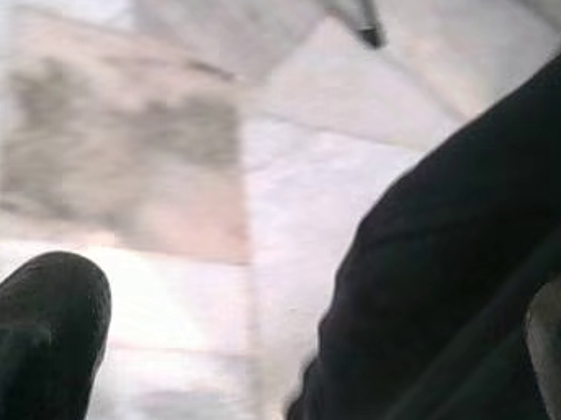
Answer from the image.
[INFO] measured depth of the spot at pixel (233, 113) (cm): 87.7
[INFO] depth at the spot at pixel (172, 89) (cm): 88.6
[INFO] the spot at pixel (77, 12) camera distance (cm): 93.3
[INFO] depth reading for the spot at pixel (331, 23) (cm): 96.4
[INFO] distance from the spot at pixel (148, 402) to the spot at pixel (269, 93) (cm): 43.6
